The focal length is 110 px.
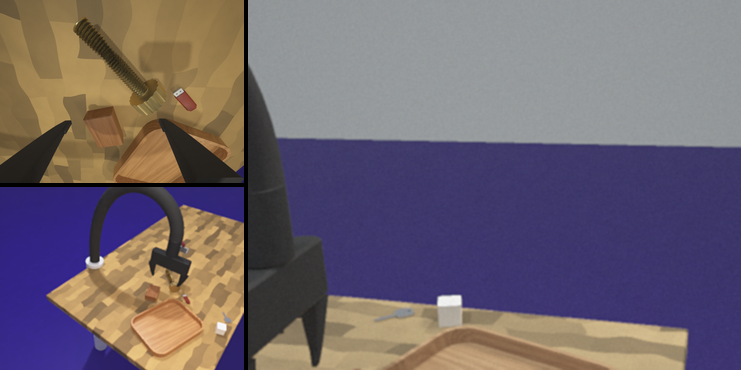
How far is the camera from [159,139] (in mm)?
222

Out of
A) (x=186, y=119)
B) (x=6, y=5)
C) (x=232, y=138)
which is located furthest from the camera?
(x=232, y=138)

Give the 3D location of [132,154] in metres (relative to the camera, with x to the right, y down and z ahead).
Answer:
(0.021, 0.129, 0.217)

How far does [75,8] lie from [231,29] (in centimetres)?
18.7

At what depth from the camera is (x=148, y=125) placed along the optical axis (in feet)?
0.65

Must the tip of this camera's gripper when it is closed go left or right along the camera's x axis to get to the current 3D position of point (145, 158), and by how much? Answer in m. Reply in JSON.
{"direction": "right", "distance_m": 0.065}

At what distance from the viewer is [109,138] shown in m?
0.19

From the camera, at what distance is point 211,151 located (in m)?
0.24

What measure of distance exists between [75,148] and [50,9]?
26.6 cm

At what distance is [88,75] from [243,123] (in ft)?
0.96

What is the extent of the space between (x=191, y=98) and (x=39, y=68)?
23.7 cm

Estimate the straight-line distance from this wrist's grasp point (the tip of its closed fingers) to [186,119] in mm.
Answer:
144

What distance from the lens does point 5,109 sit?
0.654 feet

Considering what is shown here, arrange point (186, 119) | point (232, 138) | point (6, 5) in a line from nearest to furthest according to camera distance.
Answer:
point (6, 5)
point (186, 119)
point (232, 138)

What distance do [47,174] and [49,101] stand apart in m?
0.28

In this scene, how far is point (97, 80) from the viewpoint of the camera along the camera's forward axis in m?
0.17

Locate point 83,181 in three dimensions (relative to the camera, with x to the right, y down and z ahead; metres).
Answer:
(-0.120, 0.282, 0.333)

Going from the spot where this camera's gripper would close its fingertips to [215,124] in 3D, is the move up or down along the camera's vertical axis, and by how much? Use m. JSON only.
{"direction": "down", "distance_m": 0.026}

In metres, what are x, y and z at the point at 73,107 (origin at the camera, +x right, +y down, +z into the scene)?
(-0.087, 0.030, 0.193)

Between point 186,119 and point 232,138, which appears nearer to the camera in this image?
point 186,119

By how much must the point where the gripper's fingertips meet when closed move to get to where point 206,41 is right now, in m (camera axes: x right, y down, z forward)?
(0.115, -0.101, 0.001)

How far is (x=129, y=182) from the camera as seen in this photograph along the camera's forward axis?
29.7 centimetres

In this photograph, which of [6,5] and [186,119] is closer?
[6,5]

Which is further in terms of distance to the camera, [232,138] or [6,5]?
[232,138]

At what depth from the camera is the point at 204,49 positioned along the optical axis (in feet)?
0.46

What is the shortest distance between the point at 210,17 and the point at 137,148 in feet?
0.74

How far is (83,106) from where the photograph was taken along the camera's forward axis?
190 millimetres
